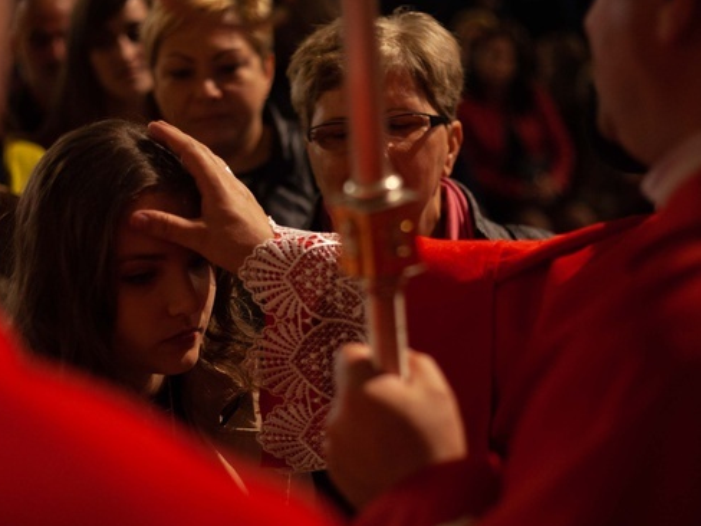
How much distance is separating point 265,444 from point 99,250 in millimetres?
429

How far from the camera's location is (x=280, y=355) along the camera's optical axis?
2140 millimetres

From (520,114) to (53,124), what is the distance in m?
3.15

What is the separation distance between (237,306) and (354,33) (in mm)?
1337

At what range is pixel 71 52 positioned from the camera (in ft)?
13.3

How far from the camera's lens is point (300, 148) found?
3741 mm

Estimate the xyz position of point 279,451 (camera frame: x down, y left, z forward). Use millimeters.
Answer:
(302, 114, 2166)

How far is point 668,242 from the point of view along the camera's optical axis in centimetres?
128

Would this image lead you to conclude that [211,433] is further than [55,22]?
No

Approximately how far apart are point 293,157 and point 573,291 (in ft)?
7.42

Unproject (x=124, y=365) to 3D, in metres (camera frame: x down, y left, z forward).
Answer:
(0.17, 0.38, 2.29)

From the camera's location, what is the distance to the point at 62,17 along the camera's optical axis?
4.57 metres

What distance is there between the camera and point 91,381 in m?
2.19

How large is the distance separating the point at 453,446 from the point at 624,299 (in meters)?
0.22

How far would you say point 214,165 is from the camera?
2.22m

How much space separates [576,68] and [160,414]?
202 inches

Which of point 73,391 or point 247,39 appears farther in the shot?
point 247,39

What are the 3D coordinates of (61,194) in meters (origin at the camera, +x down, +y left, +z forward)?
(-0.12, 0.50, 2.32)

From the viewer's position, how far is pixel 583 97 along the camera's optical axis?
22.4 feet

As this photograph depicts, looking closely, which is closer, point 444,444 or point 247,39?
point 444,444

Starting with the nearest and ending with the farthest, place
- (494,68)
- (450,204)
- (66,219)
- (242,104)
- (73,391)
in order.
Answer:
(73,391), (66,219), (450,204), (242,104), (494,68)

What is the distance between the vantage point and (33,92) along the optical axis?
4577 millimetres

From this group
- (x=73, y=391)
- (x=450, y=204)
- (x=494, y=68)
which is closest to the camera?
(x=73, y=391)
